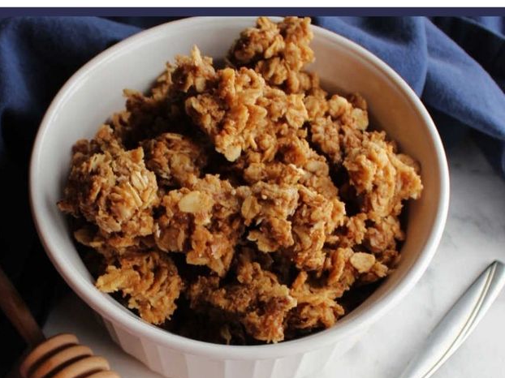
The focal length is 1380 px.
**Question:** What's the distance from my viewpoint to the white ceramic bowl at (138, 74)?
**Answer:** 53 centimeters

